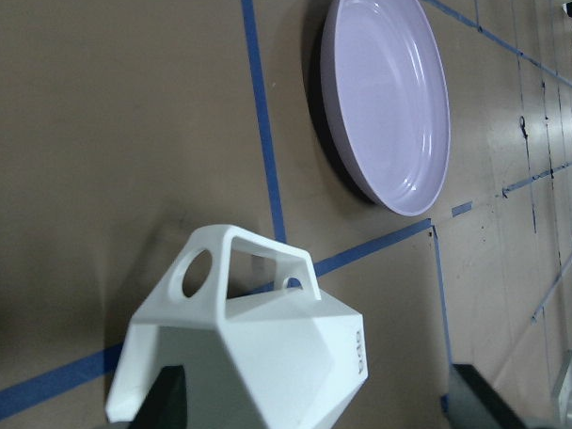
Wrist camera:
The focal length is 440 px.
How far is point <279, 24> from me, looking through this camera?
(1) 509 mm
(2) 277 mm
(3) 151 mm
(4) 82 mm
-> 2
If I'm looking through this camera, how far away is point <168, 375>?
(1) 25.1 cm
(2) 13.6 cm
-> 2
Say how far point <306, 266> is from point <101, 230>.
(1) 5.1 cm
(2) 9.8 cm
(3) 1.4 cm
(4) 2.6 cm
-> 2
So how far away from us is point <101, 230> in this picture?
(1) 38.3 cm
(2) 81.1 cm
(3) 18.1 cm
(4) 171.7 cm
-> 3
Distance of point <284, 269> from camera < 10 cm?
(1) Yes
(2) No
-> 2
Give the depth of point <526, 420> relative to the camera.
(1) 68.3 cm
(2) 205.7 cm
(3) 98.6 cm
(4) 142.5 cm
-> 1
